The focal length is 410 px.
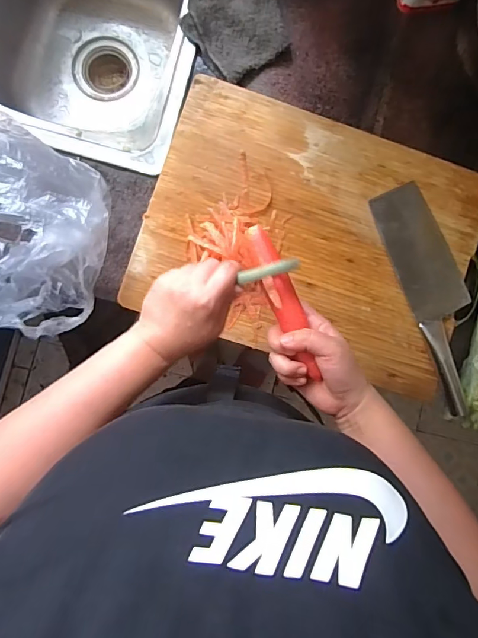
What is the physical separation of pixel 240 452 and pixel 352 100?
52.5 centimetres

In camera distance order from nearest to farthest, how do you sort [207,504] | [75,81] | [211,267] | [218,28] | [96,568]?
[96,568]
[207,504]
[211,267]
[218,28]
[75,81]

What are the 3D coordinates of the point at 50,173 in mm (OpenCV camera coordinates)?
(-195, -157, 434)

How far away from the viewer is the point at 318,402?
416mm

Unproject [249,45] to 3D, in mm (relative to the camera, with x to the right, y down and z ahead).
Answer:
(17, -384, 542)

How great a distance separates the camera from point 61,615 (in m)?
0.20

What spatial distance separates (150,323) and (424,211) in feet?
1.31

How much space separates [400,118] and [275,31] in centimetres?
21.6

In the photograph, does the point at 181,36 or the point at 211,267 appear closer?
the point at 211,267

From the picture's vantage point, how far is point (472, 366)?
0.56m

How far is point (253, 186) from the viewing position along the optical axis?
0.54 m

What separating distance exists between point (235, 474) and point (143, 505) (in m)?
0.05

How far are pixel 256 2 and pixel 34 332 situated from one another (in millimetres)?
527

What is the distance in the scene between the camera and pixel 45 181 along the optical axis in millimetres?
429

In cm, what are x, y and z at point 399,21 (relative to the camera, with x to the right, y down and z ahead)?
(23.7, -43.9, 55.3)

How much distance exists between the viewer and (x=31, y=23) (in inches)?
25.80

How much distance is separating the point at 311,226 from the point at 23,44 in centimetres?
56.7

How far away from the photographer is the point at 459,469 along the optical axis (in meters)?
1.38

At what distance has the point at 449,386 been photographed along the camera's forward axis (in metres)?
0.55

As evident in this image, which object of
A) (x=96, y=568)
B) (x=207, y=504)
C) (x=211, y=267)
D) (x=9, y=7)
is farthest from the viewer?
(x=9, y=7)

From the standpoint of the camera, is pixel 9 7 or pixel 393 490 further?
pixel 9 7

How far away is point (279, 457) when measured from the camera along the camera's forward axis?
0.865 ft

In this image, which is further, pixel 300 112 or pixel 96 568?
pixel 300 112
